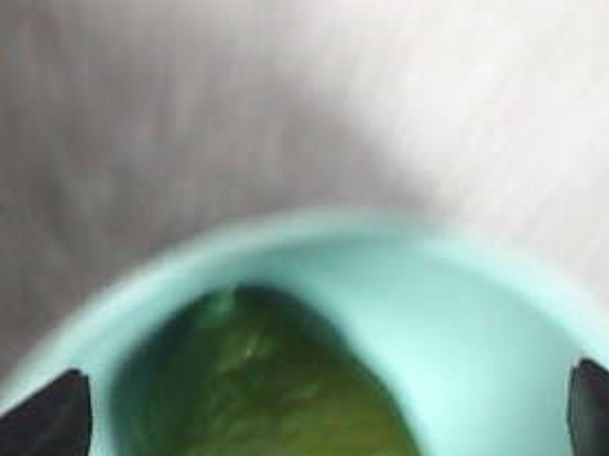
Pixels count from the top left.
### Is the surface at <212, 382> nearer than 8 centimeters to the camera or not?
No.

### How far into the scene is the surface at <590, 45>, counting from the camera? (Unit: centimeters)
22.0 centimeters.

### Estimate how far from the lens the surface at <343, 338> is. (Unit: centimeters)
18.3 centimeters.

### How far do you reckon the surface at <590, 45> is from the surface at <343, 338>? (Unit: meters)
0.091 meters.

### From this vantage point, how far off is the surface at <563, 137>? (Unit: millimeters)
220 millimeters.

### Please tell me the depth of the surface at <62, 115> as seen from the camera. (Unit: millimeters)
199 millimeters.

